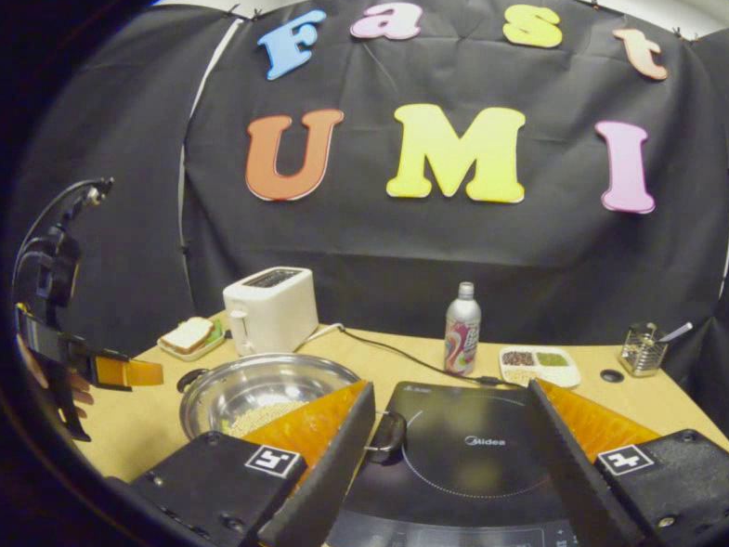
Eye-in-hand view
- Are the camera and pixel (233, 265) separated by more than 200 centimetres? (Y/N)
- N
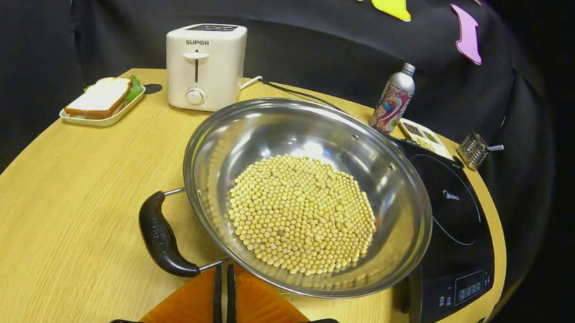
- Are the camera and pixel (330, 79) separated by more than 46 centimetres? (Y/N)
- Y
